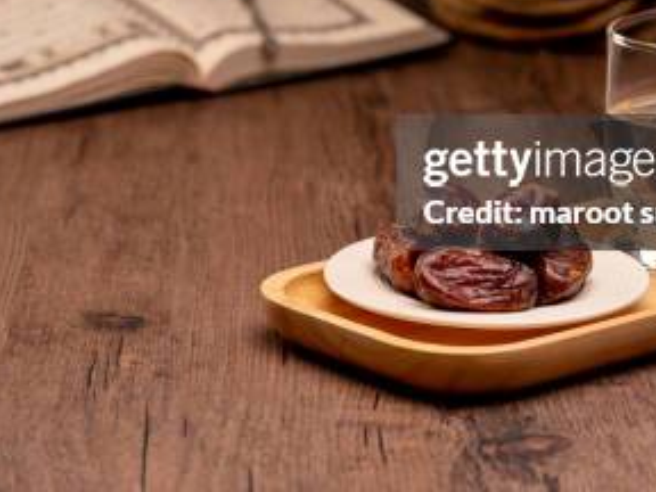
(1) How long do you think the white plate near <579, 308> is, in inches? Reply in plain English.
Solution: The span of the white plate near <579, 308> along its longest direction is 4.2 in.
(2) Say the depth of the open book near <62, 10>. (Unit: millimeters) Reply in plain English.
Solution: From the viewpoint of this photo, the open book near <62, 10> is 1410 mm away.
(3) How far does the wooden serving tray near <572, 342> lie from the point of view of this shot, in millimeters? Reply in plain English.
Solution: Seen from the camera, the wooden serving tray near <572, 342> lies at a depth of 1019 mm.
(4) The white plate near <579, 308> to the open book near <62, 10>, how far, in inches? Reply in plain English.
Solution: The distance separating the white plate near <579, 308> and the open book near <62, 10> is roughly 17.4 in.
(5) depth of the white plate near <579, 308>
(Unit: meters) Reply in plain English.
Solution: The estimated depth of the white plate near <579, 308> from the camera is 1.030 m.
